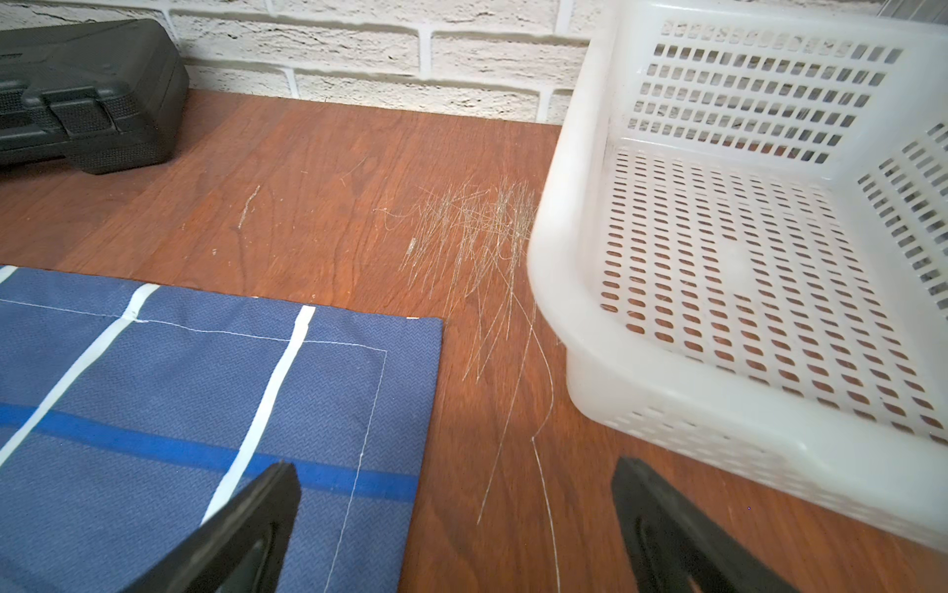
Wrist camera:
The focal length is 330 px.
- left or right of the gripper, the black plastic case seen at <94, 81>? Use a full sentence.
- Measured against the claw, the black plastic case seen at <94, 81> lies left.
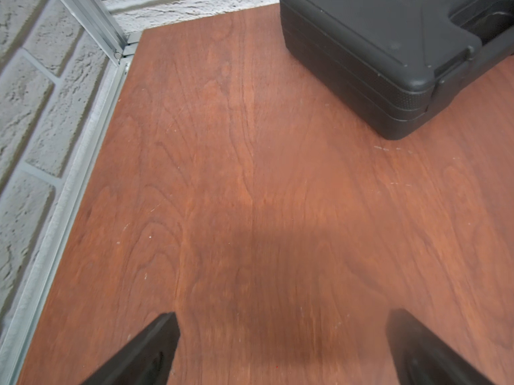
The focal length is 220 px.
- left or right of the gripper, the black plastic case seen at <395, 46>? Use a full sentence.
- Measured against the claw, the black plastic case seen at <395, 46> lies right.
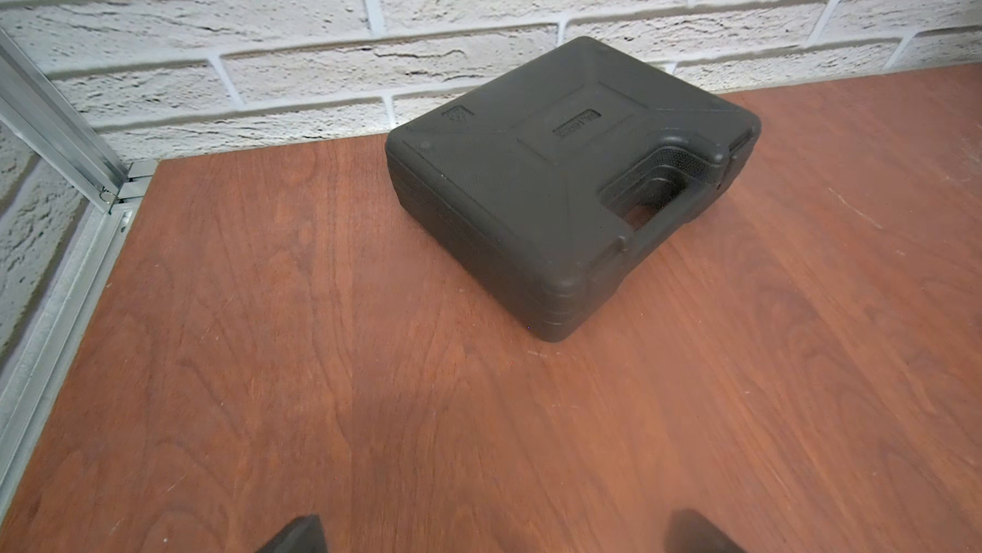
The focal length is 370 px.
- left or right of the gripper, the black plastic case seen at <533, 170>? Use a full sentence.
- Measured against the claw, the black plastic case seen at <533, 170> lies right.
